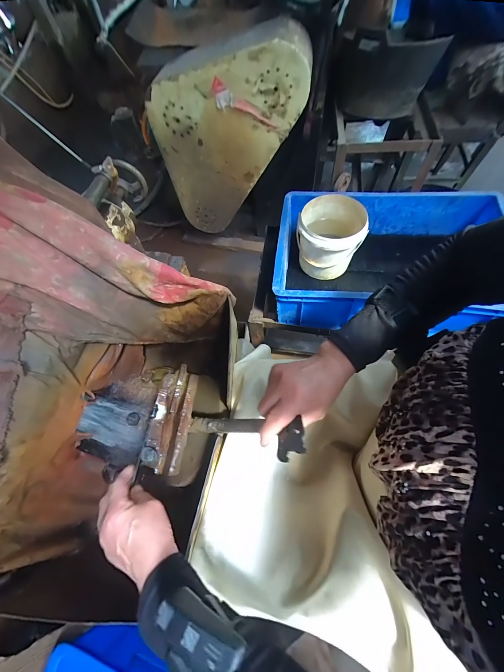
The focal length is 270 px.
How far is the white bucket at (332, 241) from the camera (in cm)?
71.1
